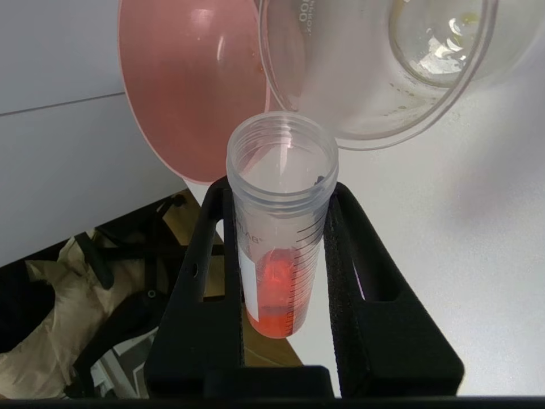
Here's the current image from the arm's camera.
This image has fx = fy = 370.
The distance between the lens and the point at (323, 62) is 25.6 cm.
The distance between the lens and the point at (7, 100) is 33.0 cm.
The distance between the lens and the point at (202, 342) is 7.1 cm.
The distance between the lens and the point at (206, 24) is 28.0 cm.
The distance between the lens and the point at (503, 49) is 18.6 cm.
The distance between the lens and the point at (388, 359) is 6.9 cm.
